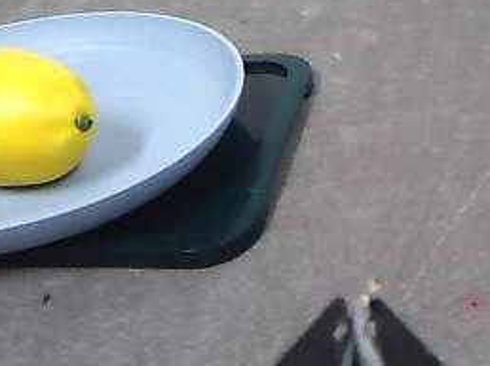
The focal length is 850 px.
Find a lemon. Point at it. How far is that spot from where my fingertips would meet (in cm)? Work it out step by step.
Where the fingertips would meet: pixel (363, 360), depth: about 12.3 cm
Lemon: pixel (6, 114), depth: about 33.8 cm
Forward = object depth - fingertip depth = 33.8 - 12.3 = 21.5 cm
Right of the fingertips: about -13.9 cm
Down from the fingertips: about -4.5 cm
Straight-line distance = sqrt(forward^2 + right^2 + down^2) = sqrt(21.5^2 + (-13.9)^2 + (-4.5)^2) = 26.0 cm
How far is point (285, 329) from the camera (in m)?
0.300
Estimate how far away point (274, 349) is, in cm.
29.1
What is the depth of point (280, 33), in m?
0.501
